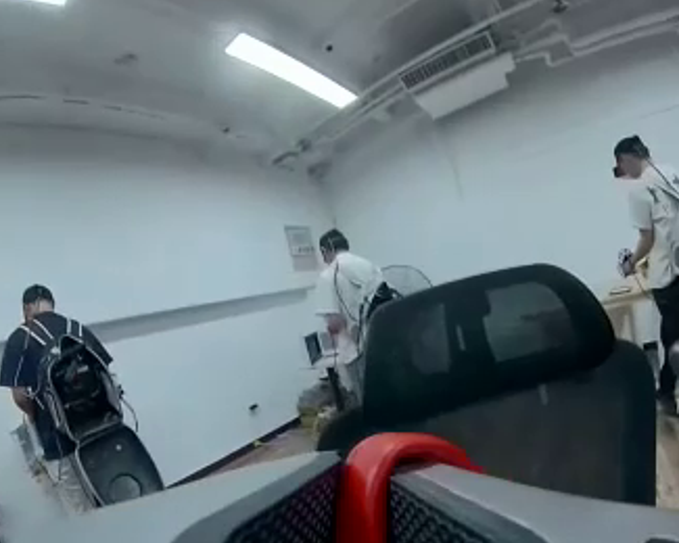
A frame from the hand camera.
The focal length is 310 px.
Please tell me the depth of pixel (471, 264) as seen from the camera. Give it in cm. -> About 334 centimetres
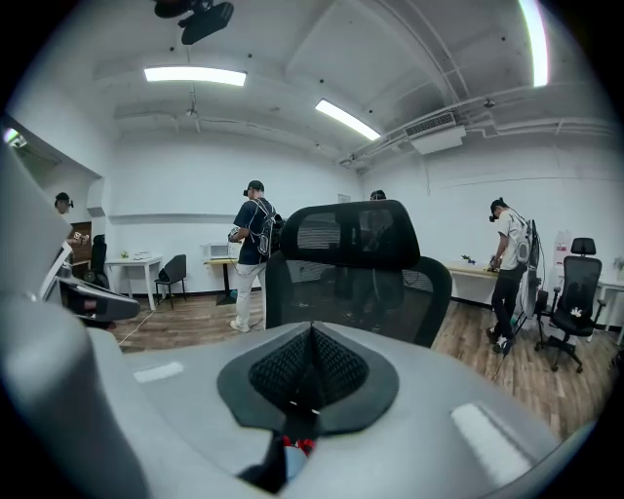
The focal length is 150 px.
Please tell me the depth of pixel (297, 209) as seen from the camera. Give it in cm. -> About 308 centimetres
